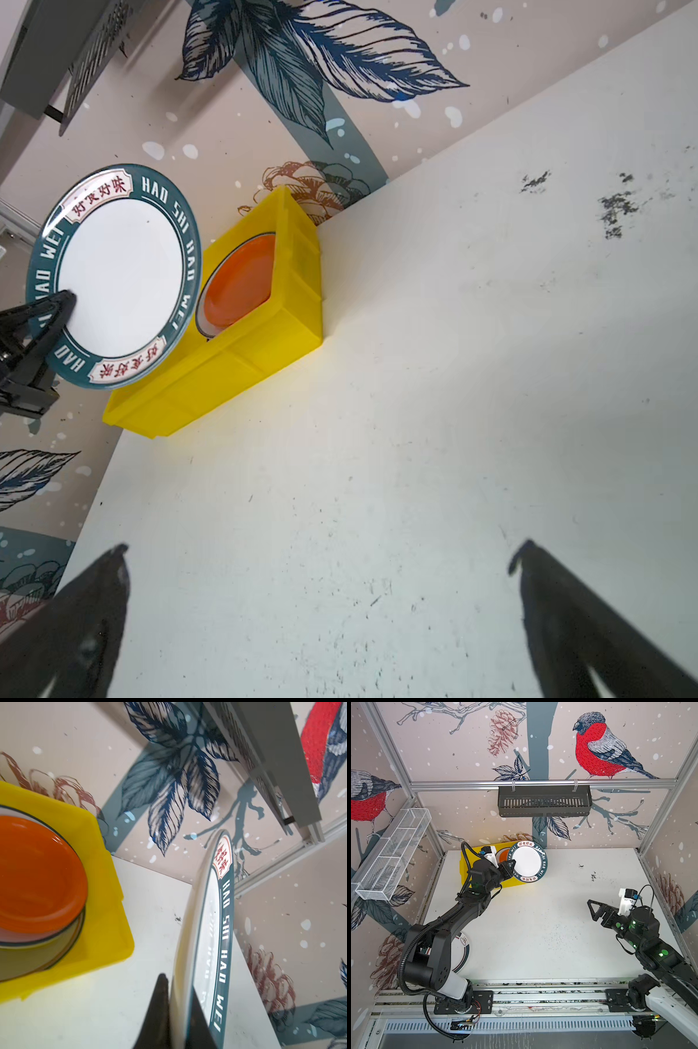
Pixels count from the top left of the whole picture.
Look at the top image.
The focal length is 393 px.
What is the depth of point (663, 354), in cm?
25.5
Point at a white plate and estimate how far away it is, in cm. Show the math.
Location: (119, 278)
Edges: (82, 179), (151, 371)
Apparent size = √((151 − 82)² + (371 − 179)²) = 204 px
Actual size ≈ 17.5 cm
Depth = focal length × actual size ÷ apparent size = 393 × 17.5 ÷ 204 = 33.7 cm
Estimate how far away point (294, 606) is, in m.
0.338
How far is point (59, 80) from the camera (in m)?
0.388
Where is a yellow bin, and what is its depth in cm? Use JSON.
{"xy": [247, 362], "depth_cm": 49.7}
